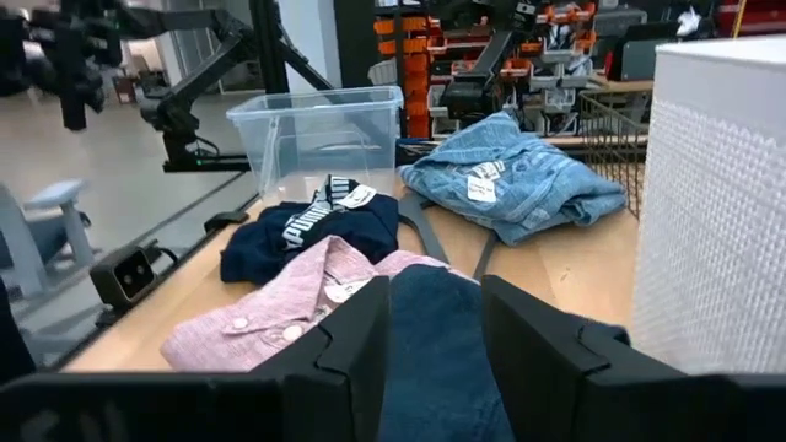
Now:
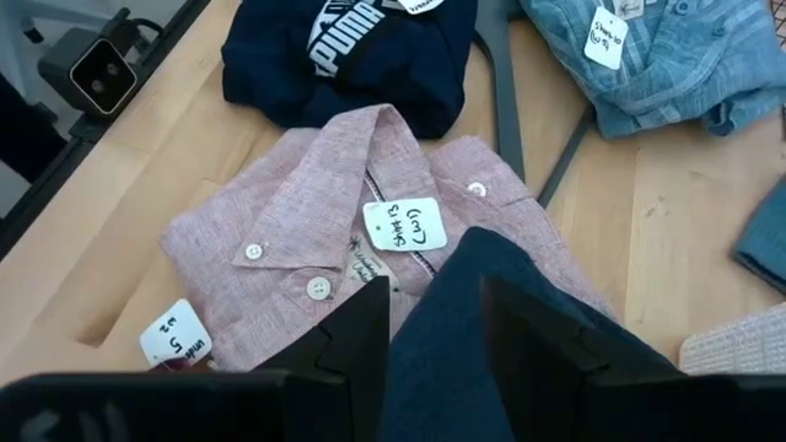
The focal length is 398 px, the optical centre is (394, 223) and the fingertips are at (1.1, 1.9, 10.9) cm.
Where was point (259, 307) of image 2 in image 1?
[243, 357]
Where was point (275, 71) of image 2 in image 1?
[259, 251]
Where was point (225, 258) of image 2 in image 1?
[217, 334]
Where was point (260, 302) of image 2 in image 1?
[245, 354]
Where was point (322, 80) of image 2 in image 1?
[292, 250]
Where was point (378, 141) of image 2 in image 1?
[333, 257]
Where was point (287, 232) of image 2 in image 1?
[268, 307]
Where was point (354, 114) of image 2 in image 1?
[312, 246]
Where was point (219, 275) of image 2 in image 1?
[211, 348]
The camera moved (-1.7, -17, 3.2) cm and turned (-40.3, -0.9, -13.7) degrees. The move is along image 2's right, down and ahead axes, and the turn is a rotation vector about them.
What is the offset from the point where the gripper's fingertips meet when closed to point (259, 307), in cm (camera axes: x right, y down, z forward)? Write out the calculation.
Match in image 1: (243, 357)
Lens distortion: small
Corrected for the turn = (243, 357) rotated by (40.3, 0.9, 13.7) degrees = (250, 25)
Disparity in y = 25 − 307 = -282 px
Pixels from centre = 25 − 223 = -198 px
Depth = (focal length × move down − pixels from centre × move ahead) / disparity = (398 × (-17) − (-198) × 3.2) / (-282) = (-6766 − (-633.6)) / (-282) = -6132.4 / (-282) = 21.7 cm
Right of the camera = (x − centre x) × depth / focal length = (259 − 394) × 21.7 / 398 = -7.4 cm
Down from the camera = (y − centre y) × depth / focal length = (307 − 223) × 21.7 / 398 = 4.6 cm
Offset = (right, down, depth) − fingertips = (-7.4, 4.6, 21.7) − (1.1, 1.9, 10.9) = (-8.5, 2.7, 10.8) cm
Would the fingertips close on that exact spot? no
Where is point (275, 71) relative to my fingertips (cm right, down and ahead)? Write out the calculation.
Match in image 1: (259, 251)
Lens distortion: small
Corrected for the turn = (259, 251) rotated by (40.3, 0.9, 13.7) degrees = (267, -112)
Disparity in y = -112 − 71 = -183 px
Pixels from centre = -112 − 223 = -335 px
Depth = (focal length × move down − pixels from centre × move ahead) / disparity = (398 × (-17) − (-335) × 3.2) / (-183) = (-6766 − (-1072)) / (-183) = -5694 / (-183) = 31.1 cm
Right of the camera = (x − centre x) × depth / focal length = (275 − 394) × 31.1 / 398 = -9.3 cm
Down from the camera = (y − centre y) × depth / focal length = (71 − 223) × 31.1 / 398 = -11.9 cm
Offset = (right, down, depth) − fingertips = (-9.3, -11.9, 31.1) − (1.1, 1.9, 10.9) = (-10.4, -13.8, 20.2) cm
Would the fingertips close on that exact spot? no
